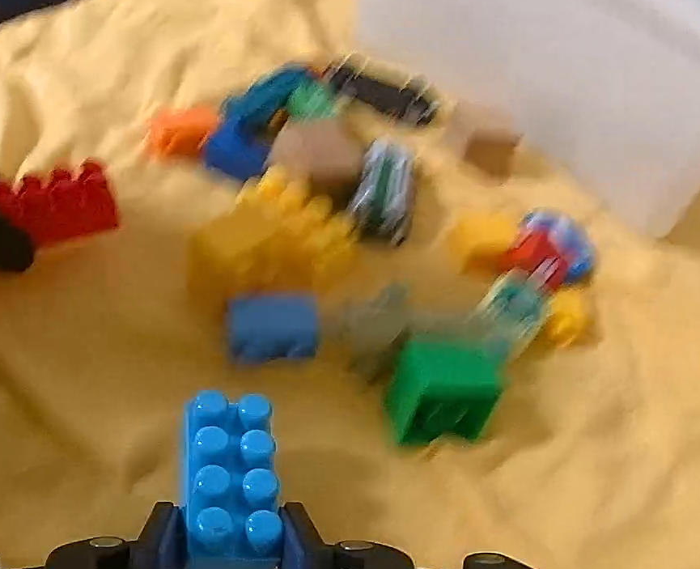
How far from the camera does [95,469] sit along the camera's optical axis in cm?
16.3

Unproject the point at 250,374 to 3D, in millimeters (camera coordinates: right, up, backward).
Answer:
(-33, -30, -198)

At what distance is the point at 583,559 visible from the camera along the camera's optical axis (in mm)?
174

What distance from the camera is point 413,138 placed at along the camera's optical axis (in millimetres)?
313

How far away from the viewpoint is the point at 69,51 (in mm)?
323

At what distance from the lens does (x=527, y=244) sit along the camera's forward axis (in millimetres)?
239

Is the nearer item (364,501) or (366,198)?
(364,501)

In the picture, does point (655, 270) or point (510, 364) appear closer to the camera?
point (510, 364)

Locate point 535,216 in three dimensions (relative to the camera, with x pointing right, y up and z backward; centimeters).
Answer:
(8.6, 3.3, -27.1)

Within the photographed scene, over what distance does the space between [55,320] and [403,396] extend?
0.408ft

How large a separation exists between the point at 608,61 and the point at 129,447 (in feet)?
0.87

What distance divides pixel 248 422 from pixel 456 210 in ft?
0.56

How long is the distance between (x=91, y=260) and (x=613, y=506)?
216 mm

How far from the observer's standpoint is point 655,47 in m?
0.23

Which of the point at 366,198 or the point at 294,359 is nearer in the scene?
the point at 294,359

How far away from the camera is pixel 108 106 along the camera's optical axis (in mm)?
287

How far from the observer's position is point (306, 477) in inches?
7.00

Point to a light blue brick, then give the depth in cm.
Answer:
(232,486), 12.4 cm
